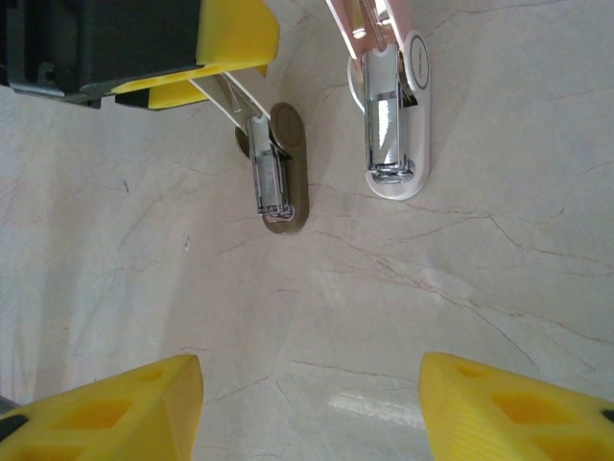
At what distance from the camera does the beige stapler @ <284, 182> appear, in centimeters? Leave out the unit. 19.3
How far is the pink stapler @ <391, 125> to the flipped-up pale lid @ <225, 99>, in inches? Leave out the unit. 3.2
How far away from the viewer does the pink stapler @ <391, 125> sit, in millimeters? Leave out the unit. 153
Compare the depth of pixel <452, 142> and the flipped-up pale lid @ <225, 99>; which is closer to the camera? pixel <452, 142>
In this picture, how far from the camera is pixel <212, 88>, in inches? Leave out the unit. 6.9
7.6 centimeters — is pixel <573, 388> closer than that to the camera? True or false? false
